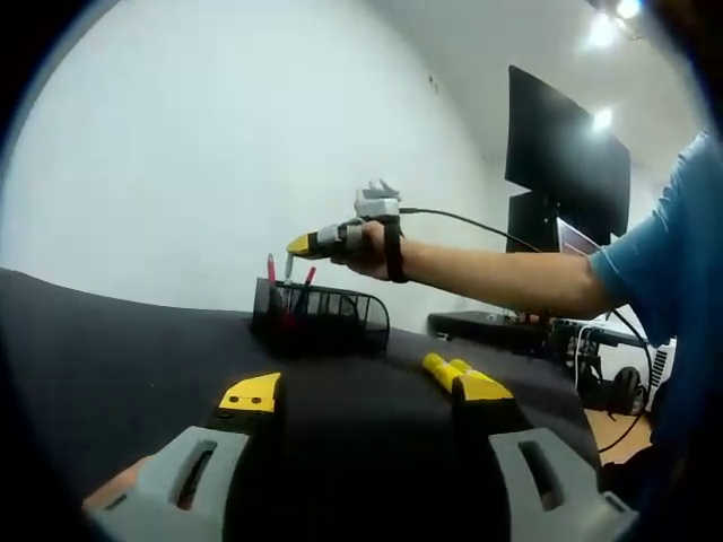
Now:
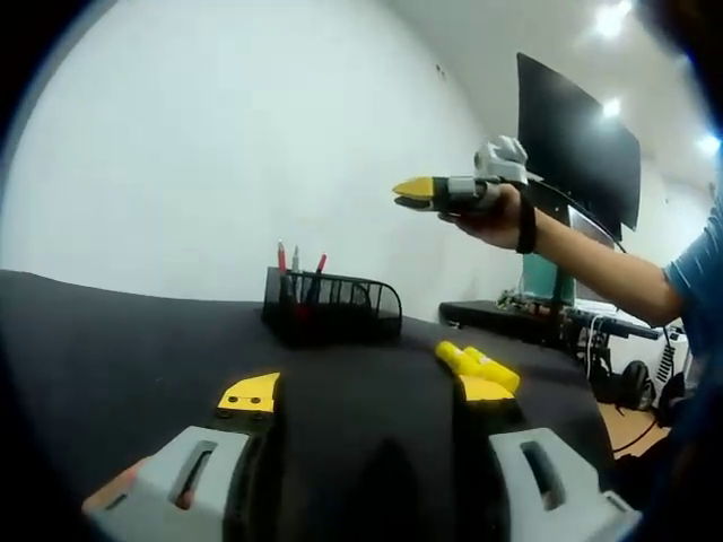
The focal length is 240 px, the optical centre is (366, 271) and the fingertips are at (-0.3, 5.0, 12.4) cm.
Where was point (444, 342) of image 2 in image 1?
[431, 354]
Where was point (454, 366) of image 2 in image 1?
[441, 377]
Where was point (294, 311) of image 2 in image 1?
[282, 321]
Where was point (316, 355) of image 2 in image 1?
[305, 365]
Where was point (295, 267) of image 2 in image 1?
[286, 277]
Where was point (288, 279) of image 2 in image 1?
[277, 290]
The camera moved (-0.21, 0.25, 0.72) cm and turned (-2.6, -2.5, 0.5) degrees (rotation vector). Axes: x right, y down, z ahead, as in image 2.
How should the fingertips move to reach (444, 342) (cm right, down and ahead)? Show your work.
Same point in image 1: (431, 354)
Lens distortion: small
Without the rotation = (431, 354) rotated by (2.6, 2.5, -0.5) degrees = (442, 342)
Parallax in x = 442 - 444 = -2 px, too small to triangulate
Estimated depth ~ 34.4 cm
Right of the camera ~ 12.1 cm
Down from the camera ~ 10.9 cm
From the fingertips = (right, down, depth) - fingertips = (12.1, 10.9, 34.4) - (-0.3, 5.0, 12.4) = (12.4, 5.9, 22.0) cm
If I closed now, would that point be between the fingertips? no
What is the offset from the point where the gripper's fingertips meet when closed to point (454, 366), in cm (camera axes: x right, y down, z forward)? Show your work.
Same point in image 1: (441, 377)
Lens distortion: small
Without the rotation = (441, 377) rotated by (2.6, 2.5, -0.5) degrees = (452, 365)
Parallax in x = 452 - 454 = -2 px, too small to triangulate
Estimated depth ~ 27.9 cm
Right of the camera ~ 11.5 cm
Down from the camera ~ 12.3 cm
From the fingertips = (right, down, depth) - fingertips = (11.5, 12.3, 27.9) - (-0.3, 5.0, 12.4) = (11.8, 7.3, 15.5) cm
If I closed now, would that point be between the fingertips? no
